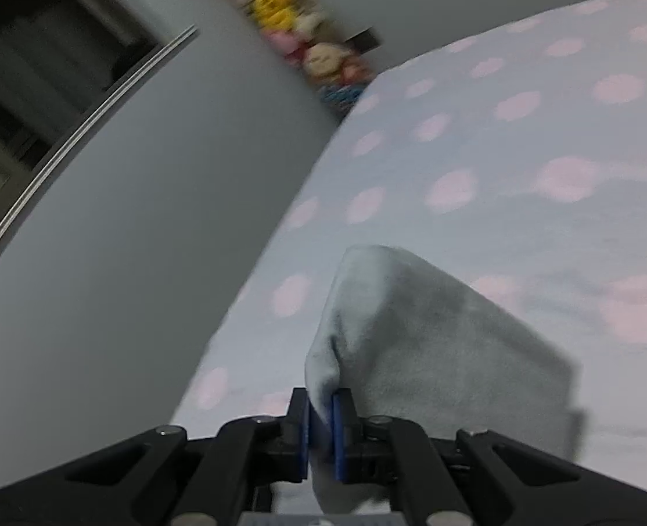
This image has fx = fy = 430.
The spot at (x=519, y=184) lies at roughly 0.448m from the camera.
The spot at (x=640, y=311) lies at roughly 0.271m from the camera.
The spot at (x=581, y=66) lies at roughly 0.505m from the camera.
